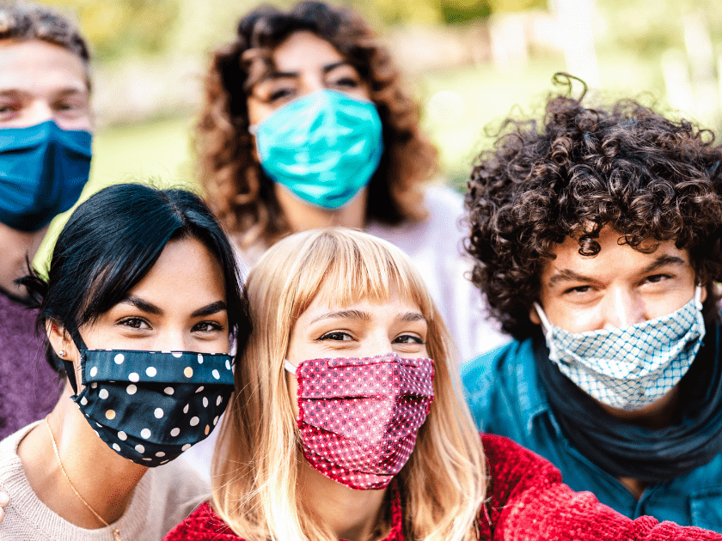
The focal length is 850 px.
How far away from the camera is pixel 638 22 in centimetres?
1410

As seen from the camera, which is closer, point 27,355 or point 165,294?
point 165,294

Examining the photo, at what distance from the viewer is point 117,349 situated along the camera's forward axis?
8.26ft

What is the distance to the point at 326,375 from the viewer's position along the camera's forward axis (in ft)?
8.77

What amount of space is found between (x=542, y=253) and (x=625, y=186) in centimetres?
37

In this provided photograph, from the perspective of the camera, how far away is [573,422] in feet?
10.9

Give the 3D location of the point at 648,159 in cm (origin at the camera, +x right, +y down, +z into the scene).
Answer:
(102, -39, 305)

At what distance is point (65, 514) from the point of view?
9.08 ft

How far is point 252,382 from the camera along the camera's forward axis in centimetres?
289

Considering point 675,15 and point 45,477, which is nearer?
point 45,477

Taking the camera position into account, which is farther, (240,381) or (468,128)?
(468,128)

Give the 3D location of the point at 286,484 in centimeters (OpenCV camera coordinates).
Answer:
(-24, 69, 275)

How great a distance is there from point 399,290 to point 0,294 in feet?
5.66

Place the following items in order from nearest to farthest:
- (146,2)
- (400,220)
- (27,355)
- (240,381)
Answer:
1. (240,381)
2. (27,355)
3. (400,220)
4. (146,2)

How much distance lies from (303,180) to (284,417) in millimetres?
1621

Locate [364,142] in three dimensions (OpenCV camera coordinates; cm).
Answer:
(2, -62, 415)

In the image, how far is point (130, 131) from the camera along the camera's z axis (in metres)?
23.4

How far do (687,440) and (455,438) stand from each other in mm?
884

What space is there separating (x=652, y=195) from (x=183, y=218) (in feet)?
5.20

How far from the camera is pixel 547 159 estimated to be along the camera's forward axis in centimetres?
316

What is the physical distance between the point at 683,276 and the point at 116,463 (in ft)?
6.79

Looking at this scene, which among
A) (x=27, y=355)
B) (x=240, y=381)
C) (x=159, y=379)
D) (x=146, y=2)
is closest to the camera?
(x=159, y=379)

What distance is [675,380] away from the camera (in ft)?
10.0
